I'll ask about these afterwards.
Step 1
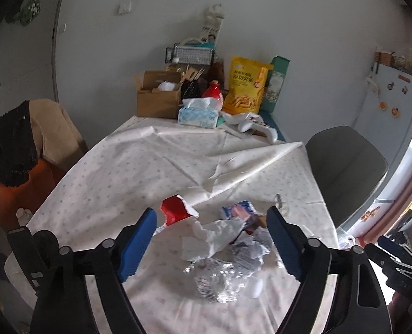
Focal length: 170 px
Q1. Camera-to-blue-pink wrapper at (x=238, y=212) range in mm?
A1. 300

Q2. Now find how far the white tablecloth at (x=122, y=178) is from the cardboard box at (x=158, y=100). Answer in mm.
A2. 355

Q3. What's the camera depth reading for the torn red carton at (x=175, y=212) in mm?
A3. 290

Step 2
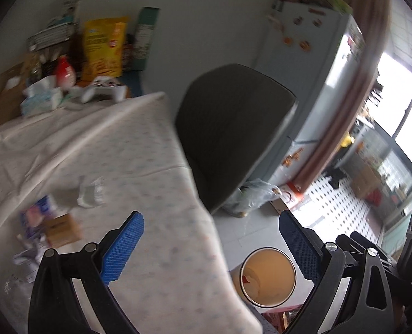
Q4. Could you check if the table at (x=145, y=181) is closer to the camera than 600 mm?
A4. Yes

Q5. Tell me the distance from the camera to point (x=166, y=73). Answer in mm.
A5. 848

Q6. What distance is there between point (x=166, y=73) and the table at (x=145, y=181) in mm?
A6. 815

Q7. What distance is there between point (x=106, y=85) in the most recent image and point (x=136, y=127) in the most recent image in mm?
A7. 220

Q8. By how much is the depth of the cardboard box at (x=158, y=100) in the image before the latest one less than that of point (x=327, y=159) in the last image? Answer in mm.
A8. 475

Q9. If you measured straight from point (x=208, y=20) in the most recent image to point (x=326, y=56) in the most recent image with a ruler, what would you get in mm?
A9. 664

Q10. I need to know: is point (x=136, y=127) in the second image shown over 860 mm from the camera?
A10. No

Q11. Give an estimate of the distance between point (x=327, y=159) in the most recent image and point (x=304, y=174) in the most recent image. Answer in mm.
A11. 266

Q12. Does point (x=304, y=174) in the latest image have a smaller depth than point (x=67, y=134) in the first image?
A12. No

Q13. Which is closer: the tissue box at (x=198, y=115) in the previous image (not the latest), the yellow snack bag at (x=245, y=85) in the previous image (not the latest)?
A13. tissue box

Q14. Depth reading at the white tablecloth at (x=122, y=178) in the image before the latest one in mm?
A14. 354

